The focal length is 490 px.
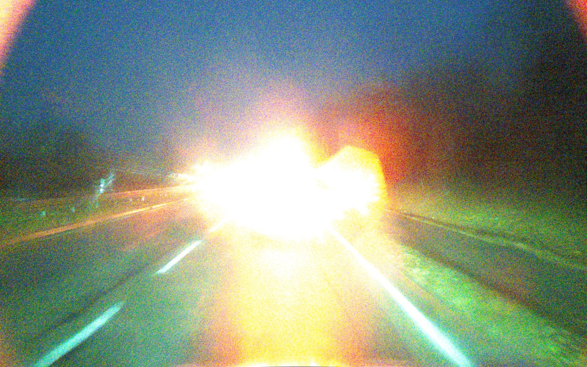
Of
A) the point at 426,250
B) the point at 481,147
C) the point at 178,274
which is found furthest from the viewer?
the point at 481,147

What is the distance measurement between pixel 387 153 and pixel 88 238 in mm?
31440

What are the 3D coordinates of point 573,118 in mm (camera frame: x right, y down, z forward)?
(8183, -1762, 14700)

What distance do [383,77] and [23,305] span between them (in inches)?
1503

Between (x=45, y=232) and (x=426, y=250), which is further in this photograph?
(x=45, y=232)

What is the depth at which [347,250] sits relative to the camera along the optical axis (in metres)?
11.0

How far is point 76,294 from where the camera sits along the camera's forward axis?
6.49m

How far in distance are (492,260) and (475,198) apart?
1174cm

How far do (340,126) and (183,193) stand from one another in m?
24.4

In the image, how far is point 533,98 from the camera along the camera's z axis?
805 inches

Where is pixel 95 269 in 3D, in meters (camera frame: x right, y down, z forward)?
(-3.37, 1.41, 8.20)

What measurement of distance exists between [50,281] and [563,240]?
36.0 ft

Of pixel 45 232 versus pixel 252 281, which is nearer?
pixel 252 281

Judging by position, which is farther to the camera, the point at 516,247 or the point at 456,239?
the point at 456,239

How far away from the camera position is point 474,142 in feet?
71.1

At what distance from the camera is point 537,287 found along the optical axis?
6.83 m

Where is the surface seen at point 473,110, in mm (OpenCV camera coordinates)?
(8025, -3039, 22642)

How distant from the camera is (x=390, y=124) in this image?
134 feet

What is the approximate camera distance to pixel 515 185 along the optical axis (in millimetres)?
18097

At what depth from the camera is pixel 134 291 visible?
22.1 feet

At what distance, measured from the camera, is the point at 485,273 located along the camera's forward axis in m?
7.81

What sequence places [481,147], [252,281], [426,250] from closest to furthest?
1. [252,281]
2. [426,250]
3. [481,147]

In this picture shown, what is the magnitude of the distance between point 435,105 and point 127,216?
17144 millimetres
